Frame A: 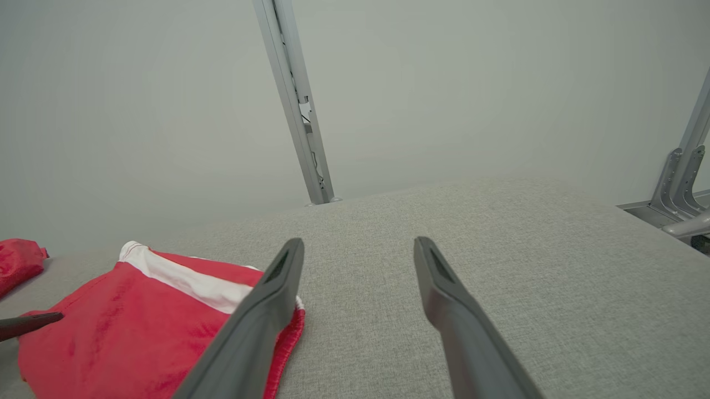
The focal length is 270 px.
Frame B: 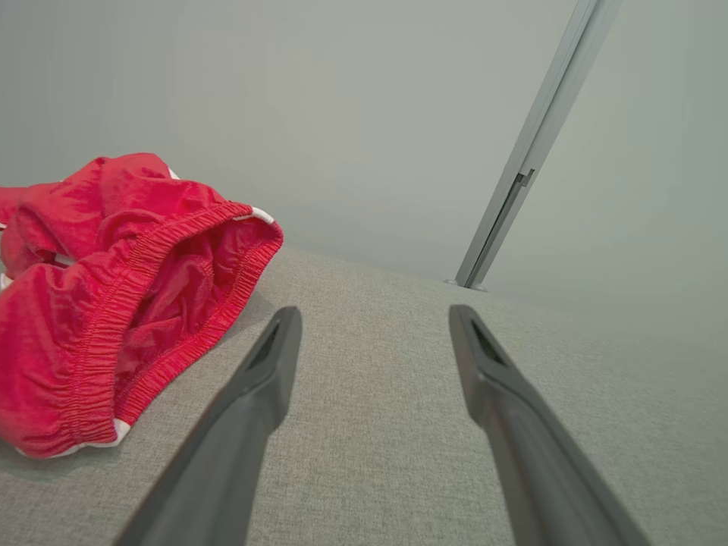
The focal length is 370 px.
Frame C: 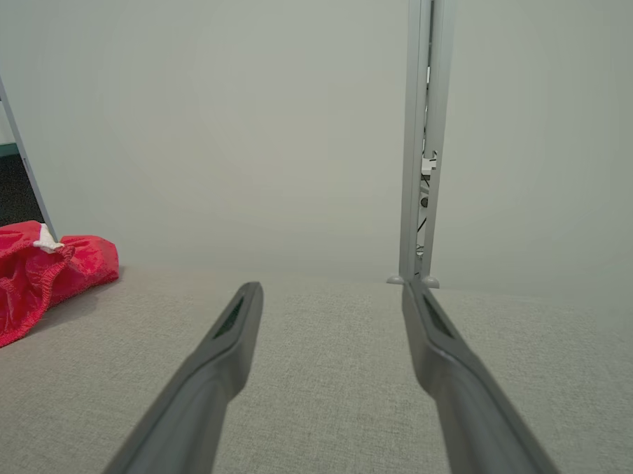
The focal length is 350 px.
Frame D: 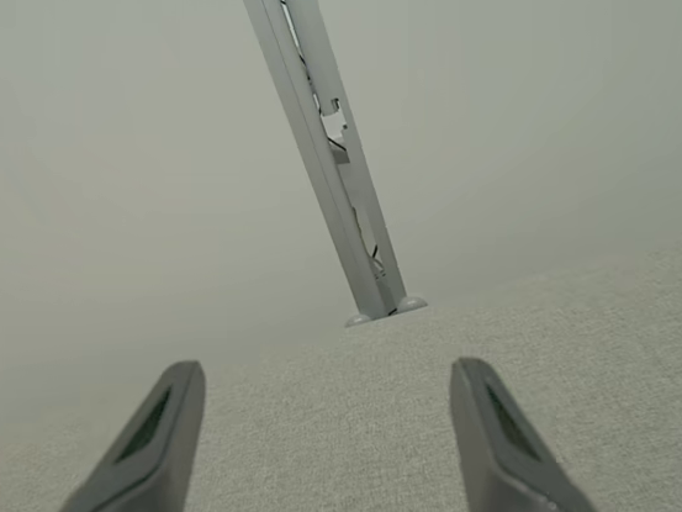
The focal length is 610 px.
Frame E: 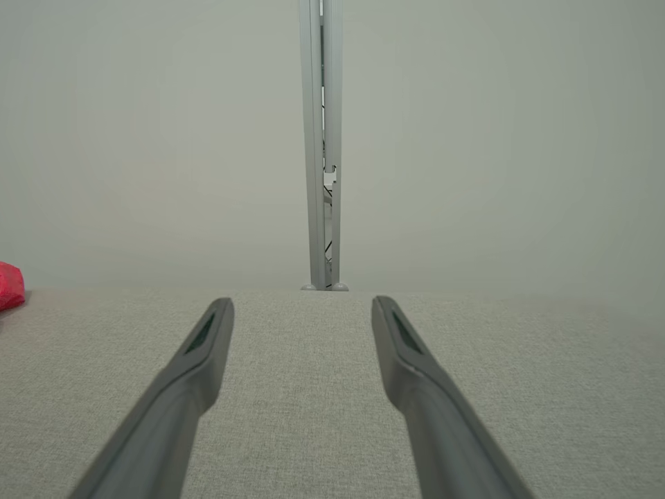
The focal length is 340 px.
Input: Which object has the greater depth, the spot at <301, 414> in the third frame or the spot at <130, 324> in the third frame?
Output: spot at <130, 324> in the third frame
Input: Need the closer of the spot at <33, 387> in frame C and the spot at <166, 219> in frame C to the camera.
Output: spot at <33, 387> in frame C
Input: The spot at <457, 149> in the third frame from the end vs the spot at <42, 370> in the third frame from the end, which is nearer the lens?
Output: spot at <42, 370> in the third frame from the end
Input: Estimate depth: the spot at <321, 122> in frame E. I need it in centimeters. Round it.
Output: 64
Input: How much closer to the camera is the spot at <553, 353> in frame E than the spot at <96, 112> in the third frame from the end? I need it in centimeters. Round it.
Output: 42
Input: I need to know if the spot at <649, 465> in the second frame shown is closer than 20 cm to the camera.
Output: no
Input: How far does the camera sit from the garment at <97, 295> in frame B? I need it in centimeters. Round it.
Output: 21
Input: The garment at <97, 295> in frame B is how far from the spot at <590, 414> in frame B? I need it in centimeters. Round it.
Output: 36
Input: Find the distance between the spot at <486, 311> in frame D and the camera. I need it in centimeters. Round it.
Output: 43
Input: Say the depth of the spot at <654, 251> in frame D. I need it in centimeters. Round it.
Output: 44
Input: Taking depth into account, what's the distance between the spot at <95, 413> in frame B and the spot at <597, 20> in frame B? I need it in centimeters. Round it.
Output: 75
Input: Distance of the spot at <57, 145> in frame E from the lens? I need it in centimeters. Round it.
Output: 65
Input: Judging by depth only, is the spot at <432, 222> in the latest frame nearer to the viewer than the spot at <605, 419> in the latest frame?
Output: no
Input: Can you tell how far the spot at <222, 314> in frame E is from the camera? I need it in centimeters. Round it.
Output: 10
